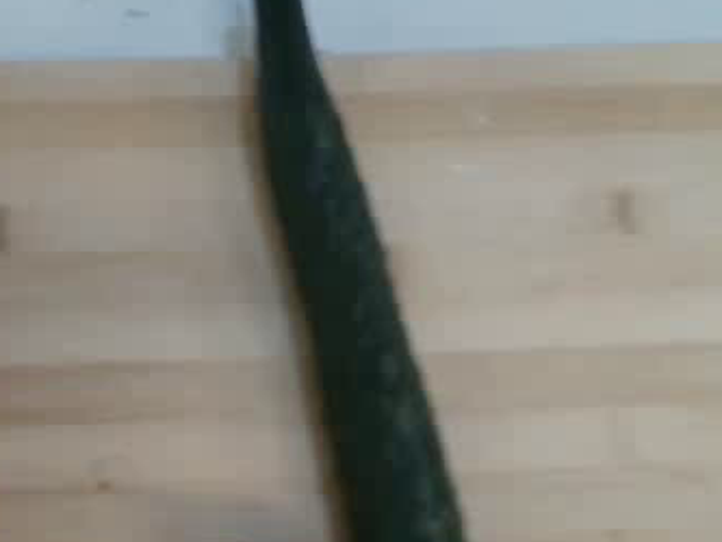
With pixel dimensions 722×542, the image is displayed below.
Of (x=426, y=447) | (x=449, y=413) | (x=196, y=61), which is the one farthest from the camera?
(x=196, y=61)

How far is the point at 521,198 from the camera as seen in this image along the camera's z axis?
0.531m

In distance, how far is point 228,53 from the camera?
56.8 centimetres

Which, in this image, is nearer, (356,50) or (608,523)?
(608,523)

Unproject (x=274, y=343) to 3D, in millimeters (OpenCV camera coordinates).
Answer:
(-33, 27, 492)

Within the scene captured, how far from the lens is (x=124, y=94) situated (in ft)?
1.774

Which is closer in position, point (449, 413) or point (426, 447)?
point (426, 447)

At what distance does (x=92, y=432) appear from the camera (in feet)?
1.543

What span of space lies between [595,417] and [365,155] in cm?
14.0

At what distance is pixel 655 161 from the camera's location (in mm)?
544

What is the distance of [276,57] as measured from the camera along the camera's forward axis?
51.3 centimetres

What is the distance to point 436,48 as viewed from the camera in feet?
1.879

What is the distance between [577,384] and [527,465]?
0.126 ft

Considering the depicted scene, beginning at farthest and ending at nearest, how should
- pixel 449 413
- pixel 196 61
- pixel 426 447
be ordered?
pixel 196 61 > pixel 449 413 > pixel 426 447

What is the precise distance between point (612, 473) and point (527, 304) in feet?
0.239

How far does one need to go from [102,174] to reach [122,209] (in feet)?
0.059

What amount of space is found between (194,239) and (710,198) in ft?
0.677

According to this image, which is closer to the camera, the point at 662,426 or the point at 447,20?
the point at 662,426

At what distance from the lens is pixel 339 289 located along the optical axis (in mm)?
474

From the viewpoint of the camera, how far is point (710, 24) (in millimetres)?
589

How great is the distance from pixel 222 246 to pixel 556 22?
0.605ft

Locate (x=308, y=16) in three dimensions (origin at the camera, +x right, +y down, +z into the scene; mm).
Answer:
(-23, -110, 577)

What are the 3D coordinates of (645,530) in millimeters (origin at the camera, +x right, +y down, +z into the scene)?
(101, 92, 469)
